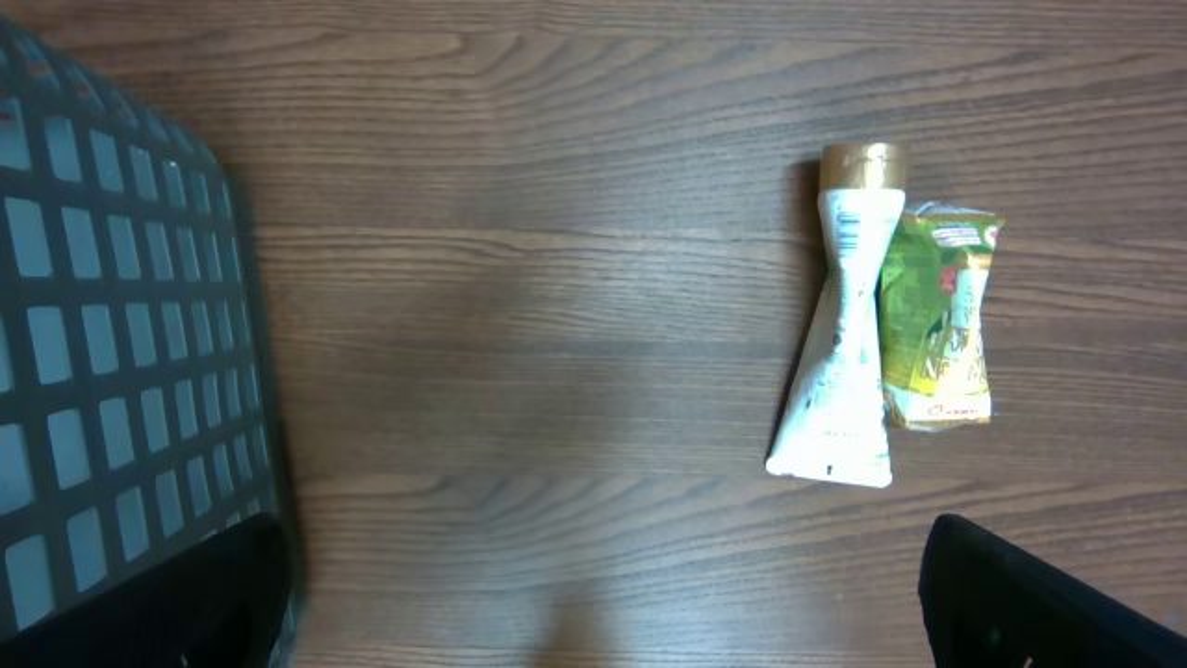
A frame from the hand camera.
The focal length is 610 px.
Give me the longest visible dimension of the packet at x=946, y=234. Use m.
It comes to about 0.132 m.
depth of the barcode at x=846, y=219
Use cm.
Maybe 33.9 cm.
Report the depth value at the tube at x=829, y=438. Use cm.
37.6 cm.
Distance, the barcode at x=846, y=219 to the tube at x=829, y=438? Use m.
Straight line: 0.135 m.
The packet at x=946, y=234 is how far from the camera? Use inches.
Close to 13.2 in.
